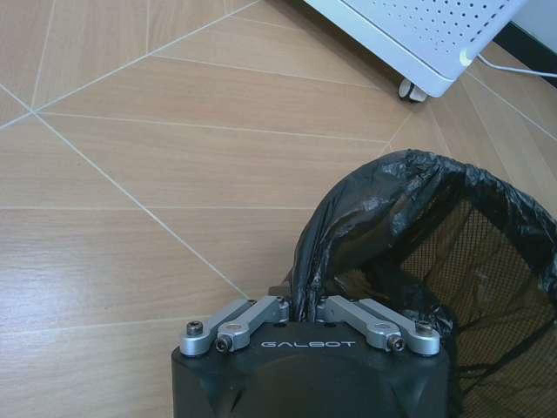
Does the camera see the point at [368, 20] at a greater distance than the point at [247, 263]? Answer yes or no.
yes
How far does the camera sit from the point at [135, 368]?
36.2cm
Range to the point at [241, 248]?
45.8cm
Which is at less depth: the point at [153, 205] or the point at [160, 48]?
the point at [153, 205]
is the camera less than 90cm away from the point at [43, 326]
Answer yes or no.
yes
